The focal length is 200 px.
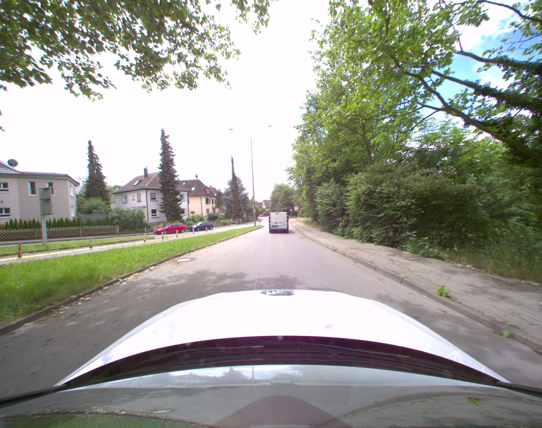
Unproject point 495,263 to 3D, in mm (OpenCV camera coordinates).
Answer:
(5050, 1142, 4652)

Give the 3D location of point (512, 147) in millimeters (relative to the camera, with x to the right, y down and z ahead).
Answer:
(7713, -2097, 6575)

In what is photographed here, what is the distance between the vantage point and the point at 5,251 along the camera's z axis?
10992 millimetres

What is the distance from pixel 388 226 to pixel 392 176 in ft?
7.37

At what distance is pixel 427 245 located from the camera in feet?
22.8

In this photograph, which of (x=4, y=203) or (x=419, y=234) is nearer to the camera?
(x=419, y=234)

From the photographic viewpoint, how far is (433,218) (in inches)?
280

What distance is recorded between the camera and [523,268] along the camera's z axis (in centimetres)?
422

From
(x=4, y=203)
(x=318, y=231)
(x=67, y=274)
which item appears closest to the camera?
(x=67, y=274)

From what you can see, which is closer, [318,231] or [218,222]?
[318,231]

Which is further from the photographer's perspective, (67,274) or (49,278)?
(67,274)

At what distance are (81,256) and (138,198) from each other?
103 ft

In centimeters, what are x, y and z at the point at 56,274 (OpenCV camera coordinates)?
(-517, 144, 480)

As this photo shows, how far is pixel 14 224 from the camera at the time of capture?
20.7m

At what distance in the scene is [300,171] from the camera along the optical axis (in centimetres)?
2375

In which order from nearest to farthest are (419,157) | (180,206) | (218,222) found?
1. (419,157)
2. (180,206)
3. (218,222)

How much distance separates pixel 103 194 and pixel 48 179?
10236mm

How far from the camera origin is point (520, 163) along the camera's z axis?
20.8 ft

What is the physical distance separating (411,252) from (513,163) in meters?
4.32

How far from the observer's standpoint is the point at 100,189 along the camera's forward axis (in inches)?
1352

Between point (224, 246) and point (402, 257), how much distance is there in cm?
758

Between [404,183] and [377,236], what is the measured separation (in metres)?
2.37

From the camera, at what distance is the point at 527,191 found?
6236mm
